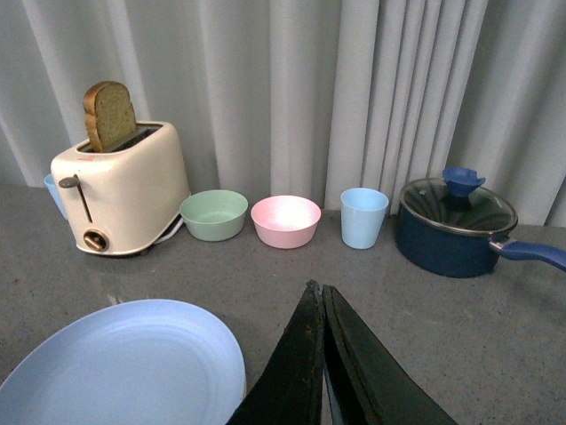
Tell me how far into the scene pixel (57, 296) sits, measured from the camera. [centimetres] 47.9 centimetres
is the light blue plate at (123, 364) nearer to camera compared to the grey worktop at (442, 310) Yes
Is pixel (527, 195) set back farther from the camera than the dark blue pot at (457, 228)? Yes
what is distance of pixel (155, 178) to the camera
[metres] 0.556 metres
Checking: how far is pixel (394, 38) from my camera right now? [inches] 20.0 inches
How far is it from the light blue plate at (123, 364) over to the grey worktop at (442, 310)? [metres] 0.390 metres
